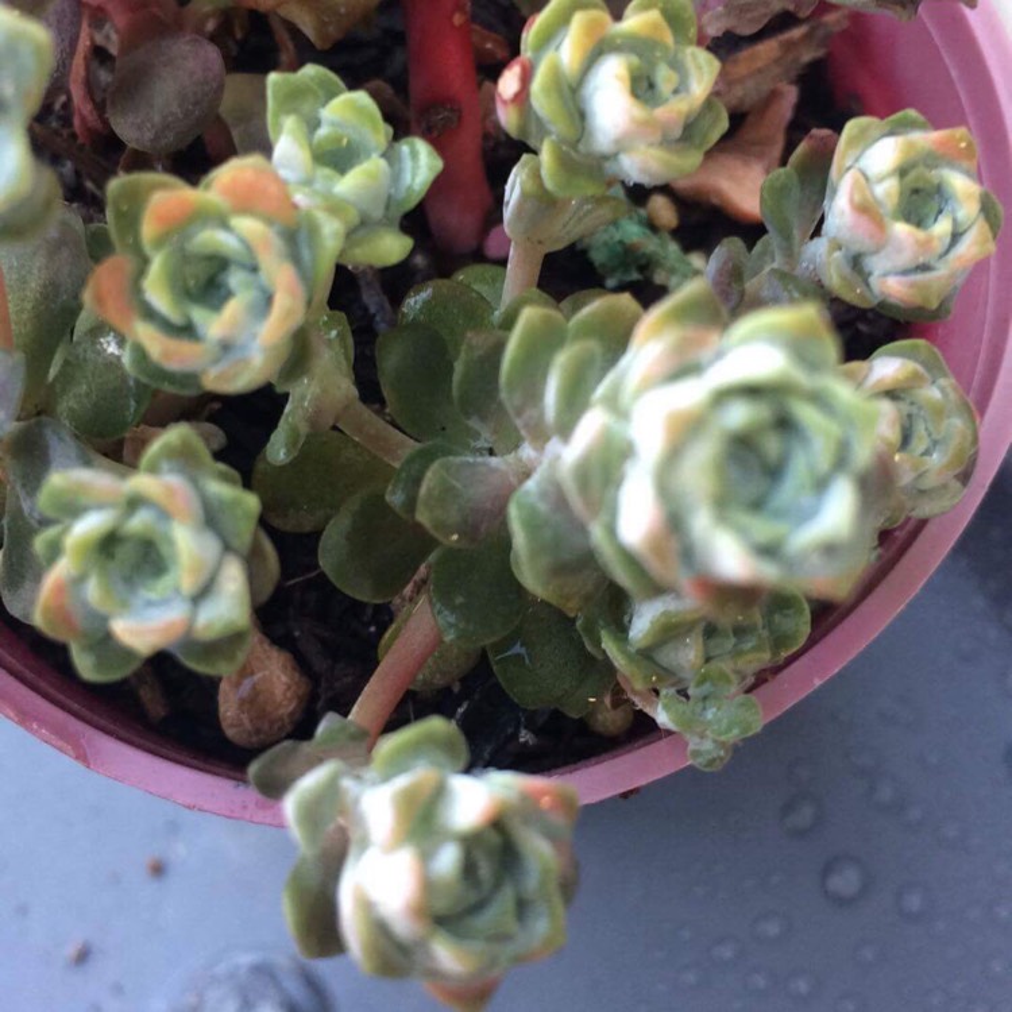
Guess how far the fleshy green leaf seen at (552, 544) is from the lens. The camera is 12.6 centimeters from the fleshy green leaf seen at (552, 544).
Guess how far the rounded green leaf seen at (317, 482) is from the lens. The camera is 16.6 centimeters from the rounded green leaf seen at (317, 482).
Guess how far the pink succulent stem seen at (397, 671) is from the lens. The camera is 15.7 centimeters from the pink succulent stem seen at (397, 671).
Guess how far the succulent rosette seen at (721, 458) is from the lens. The camera is 10.5 centimeters from the succulent rosette seen at (721, 458).
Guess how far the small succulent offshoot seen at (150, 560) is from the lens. The camera is 12.5 centimeters from the small succulent offshoot seen at (150, 560).
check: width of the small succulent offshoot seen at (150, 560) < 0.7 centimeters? No.
